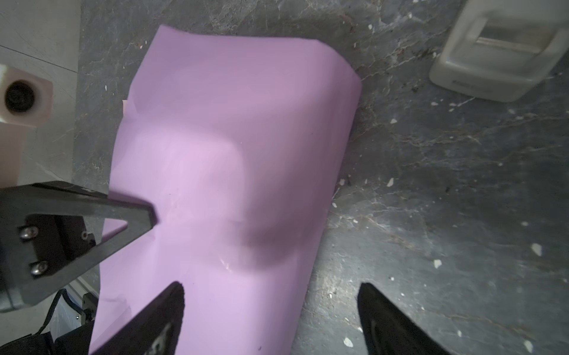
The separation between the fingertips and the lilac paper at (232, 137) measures 0.079 metres.
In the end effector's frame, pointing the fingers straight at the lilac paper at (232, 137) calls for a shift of 0.022 metres left and 0.055 metres up.
